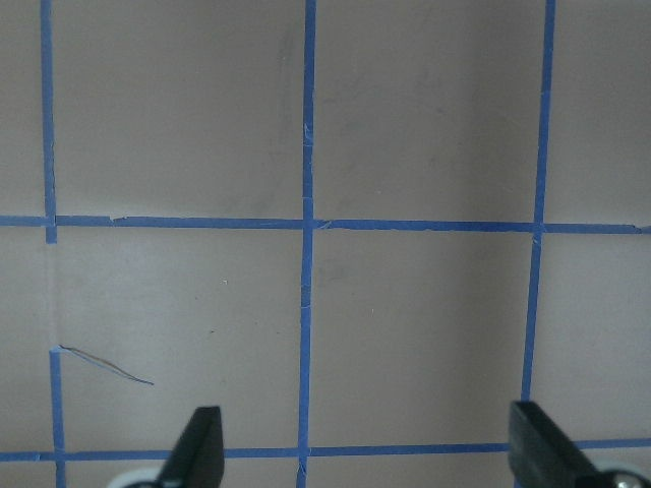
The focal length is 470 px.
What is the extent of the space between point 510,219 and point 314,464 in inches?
12.89

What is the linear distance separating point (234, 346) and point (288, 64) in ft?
0.93

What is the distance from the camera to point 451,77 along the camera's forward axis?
0.47 meters

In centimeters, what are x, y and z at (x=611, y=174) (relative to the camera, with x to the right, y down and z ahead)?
(29.4, -7.2, 48.9)

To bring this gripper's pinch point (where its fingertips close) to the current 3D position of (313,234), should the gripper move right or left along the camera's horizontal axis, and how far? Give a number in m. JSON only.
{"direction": "left", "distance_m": 0.026}

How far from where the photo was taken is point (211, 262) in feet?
1.53

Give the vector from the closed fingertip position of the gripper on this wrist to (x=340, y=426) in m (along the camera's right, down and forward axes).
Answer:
(0.001, 0.134, 0.337)

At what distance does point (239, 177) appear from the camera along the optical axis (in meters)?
0.46

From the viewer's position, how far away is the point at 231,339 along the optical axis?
0.48 m

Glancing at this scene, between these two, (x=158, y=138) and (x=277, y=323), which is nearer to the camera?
(x=158, y=138)

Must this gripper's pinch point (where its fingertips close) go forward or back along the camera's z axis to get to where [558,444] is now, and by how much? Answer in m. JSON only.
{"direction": "back", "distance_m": 0.043}

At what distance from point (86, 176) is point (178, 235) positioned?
0.331 feet

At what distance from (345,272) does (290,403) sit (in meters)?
0.15

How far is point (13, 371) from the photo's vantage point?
0.47 m

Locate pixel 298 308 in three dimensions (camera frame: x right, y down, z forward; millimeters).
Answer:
(-29, 65, 479)

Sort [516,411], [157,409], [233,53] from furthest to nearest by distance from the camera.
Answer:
[157,409], [233,53], [516,411]

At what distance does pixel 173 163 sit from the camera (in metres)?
0.45

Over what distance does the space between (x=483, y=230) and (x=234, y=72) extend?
11.48 inches

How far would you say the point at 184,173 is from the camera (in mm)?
456

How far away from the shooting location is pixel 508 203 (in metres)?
0.48

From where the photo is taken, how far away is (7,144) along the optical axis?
441 mm

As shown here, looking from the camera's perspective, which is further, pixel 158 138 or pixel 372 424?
pixel 372 424

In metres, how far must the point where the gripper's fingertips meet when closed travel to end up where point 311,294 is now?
0.32

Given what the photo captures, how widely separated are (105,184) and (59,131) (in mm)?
63

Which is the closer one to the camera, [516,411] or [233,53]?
[516,411]

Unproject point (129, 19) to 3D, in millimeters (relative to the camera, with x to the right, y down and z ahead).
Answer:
(-183, -208, 436)

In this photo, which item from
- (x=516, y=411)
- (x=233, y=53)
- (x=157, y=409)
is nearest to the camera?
(x=516, y=411)
